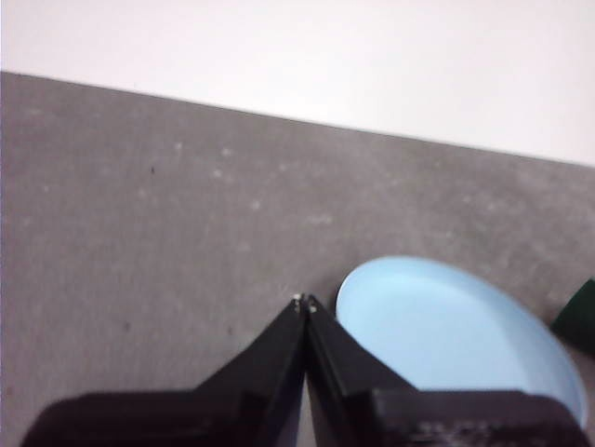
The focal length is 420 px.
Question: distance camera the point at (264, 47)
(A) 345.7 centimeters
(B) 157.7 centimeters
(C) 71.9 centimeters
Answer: C

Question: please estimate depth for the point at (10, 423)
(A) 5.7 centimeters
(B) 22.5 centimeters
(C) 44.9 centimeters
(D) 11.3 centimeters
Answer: B

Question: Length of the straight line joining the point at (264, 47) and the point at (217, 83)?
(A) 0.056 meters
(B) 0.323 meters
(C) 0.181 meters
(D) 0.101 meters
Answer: D

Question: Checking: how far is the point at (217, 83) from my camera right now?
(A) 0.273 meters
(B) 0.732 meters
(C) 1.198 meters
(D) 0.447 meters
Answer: B

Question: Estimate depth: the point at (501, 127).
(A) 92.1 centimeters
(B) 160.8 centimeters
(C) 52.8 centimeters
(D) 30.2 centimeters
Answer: A

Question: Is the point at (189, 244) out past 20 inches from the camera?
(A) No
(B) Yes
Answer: A

